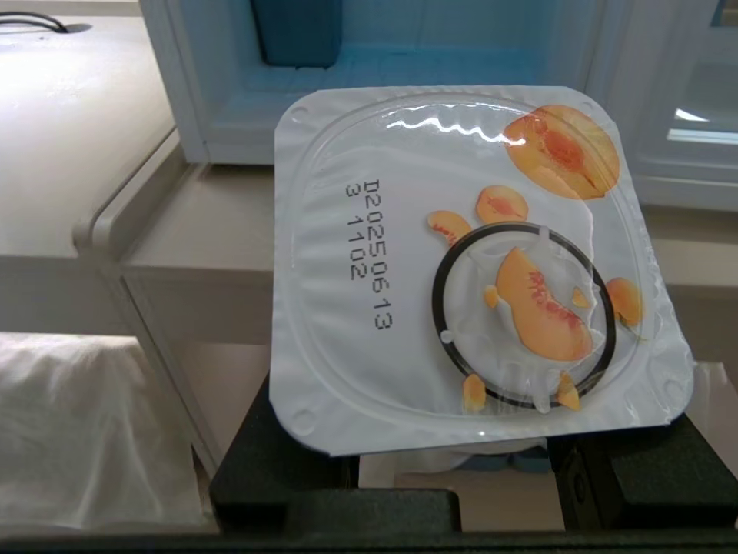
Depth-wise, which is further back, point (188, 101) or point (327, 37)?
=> Point (327, 37) lies farther out.
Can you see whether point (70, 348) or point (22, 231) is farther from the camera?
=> Probably point (70, 348).
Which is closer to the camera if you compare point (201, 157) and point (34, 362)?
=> The nearer one is point (201, 157).
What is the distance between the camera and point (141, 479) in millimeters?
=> About 739 millimetres.
